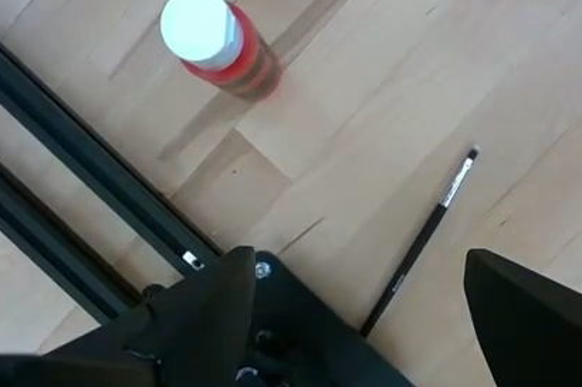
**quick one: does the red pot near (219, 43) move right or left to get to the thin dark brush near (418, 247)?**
Right

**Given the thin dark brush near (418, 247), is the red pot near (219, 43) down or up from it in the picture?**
Up

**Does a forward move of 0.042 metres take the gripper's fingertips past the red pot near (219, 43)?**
No

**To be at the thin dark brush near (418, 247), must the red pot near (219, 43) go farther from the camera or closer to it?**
Farther

